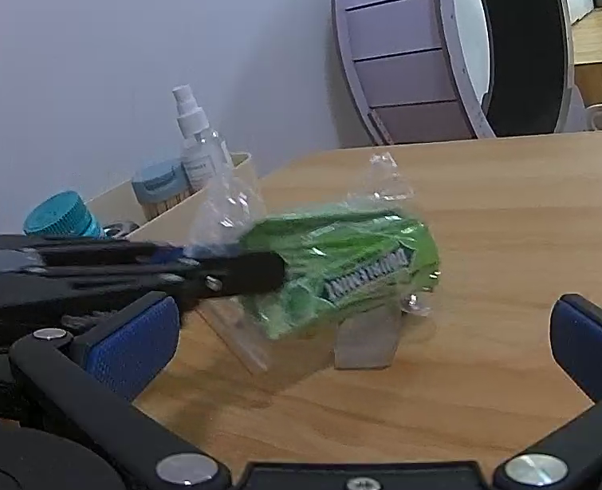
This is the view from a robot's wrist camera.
<question>Is point x=12, y=198 further back in the scene than point x=120, y=296?</question>
<answer>Yes</answer>
<question>Is point x=57, y=23 further back in the scene than point x=108, y=354?</question>
<answer>Yes</answer>
<question>Is point x=148, y=25 further back in the scene than point x=319, y=306?</question>
<answer>Yes</answer>
<question>How far off is point x=129, y=163 from whoever took this picture? Answer in a sentence.</question>
<answer>The depth of point x=129, y=163 is 1065 mm.</answer>
<question>What is the true 3D distance from point x=129, y=163 to point x=319, y=306? Answer in a sentence.</question>
<answer>A straight line from point x=129, y=163 to point x=319, y=306 would be 892 mm long.</answer>
<question>How far is point x=57, y=23 to point x=12, y=198? Answer in a sentence.</question>
<answer>The estimated distance from point x=12, y=198 to point x=57, y=23 is 307 mm.</answer>
